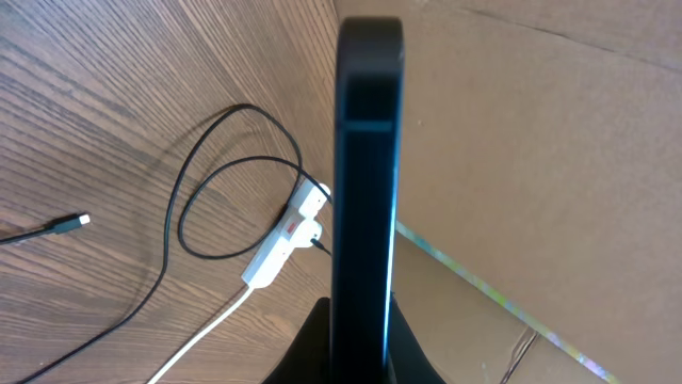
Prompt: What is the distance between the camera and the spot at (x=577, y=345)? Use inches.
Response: 28.4

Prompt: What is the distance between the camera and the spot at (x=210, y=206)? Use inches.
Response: 17.2

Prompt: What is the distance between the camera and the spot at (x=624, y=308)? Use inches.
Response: 19.5

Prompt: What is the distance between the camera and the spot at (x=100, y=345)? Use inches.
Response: 16.5

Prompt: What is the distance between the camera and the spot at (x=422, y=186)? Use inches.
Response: 26.1

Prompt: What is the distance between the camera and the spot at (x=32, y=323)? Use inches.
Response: 13.4

